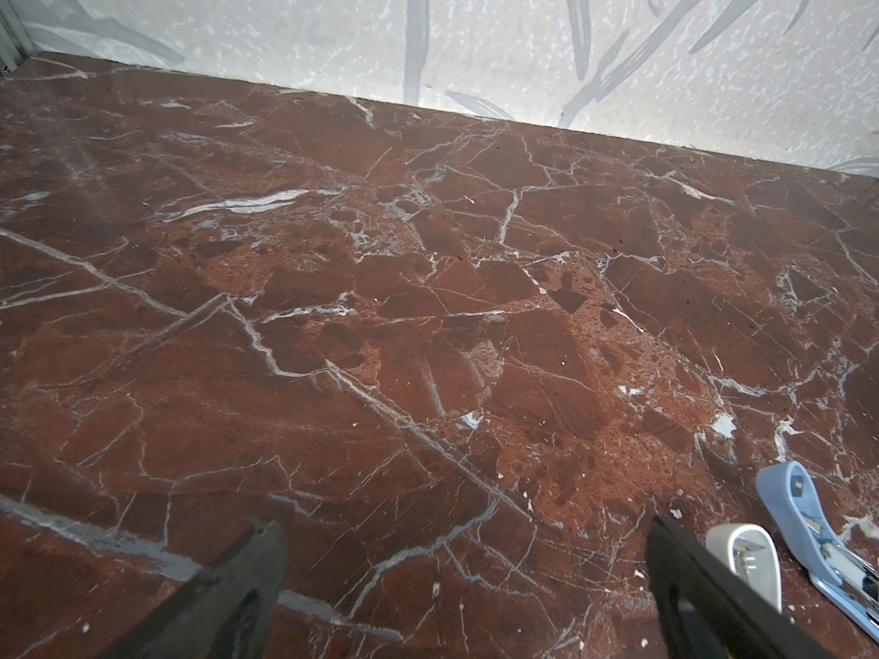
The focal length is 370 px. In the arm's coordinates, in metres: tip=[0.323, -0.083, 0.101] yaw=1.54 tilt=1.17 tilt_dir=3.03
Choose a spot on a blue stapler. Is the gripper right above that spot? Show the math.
Blue stapler: pixel (844, 577)
Where the gripper would land: (420, 592)
Error right in the picture ~ 0.217 m
Error up in the picture ~ 0.007 m
Picture right, in the arm's axes = (cos(yaw), sin(yaw)) = (cos(1.54), sin(1.54)) = (0.031, 1.000)
Picture up, in the arm's axes = (-sin(yaw), cos(yaw)) = (-1.000, 0.031)
Move = error right * picture right + error up * picture up = 0.217 * (0.031, 1.000) + 0.007 * (-1.000, 0.031) = (0.000, 0.217) m
Target = tip + move = (0.323, -0.083) + (0.000, 0.217) = (0.323, 0.134) m
Distance to move = sqrt(0.000**2 + 0.217**2) = 0.217 m
Lined up (within 0.02 m)? 0.217 >= 0.02, so no
